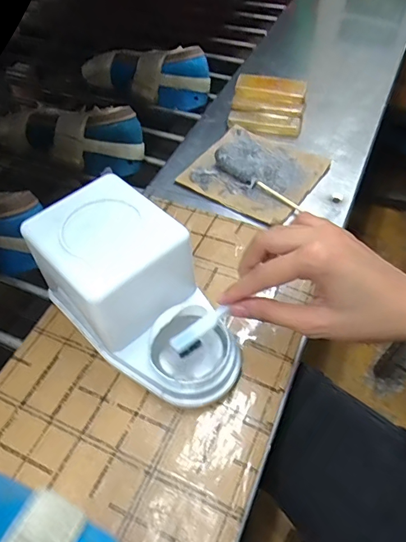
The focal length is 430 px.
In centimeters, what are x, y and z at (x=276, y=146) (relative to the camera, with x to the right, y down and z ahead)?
(9.7, -16.3, 57.0)

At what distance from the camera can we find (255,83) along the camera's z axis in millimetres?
611

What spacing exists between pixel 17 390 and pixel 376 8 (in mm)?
1007

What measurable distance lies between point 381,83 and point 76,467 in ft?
2.153

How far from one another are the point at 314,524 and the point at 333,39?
99.8 centimetres

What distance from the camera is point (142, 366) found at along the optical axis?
346mm

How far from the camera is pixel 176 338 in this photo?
0.335m

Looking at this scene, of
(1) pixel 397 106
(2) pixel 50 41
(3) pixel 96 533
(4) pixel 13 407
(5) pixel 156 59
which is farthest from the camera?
(1) pixel 397 106

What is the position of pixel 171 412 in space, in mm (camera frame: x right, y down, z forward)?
(-25, 114, 349)

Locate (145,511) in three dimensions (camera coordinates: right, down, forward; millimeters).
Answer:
(-41, 170, 307)

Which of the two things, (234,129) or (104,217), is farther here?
(234,129)

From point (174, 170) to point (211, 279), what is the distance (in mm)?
189

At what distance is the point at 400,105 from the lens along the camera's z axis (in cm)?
130.4

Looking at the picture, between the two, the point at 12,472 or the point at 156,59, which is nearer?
the point at 12,472

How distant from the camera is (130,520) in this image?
0.303 m

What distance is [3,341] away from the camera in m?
0.457

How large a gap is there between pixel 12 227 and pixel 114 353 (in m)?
0.225

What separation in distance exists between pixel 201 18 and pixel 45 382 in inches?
33.86

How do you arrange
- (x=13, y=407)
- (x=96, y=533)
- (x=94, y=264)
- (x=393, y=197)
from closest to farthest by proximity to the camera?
1. (x=96, y=533)
2. (x=94, y=264)
3. (x=13, y=407)
4. (x=393, y=197)

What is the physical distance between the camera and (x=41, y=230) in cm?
34.0

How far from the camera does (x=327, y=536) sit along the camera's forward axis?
0.399 metres

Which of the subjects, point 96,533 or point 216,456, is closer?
point 96,533

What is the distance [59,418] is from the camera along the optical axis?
0.351 metres
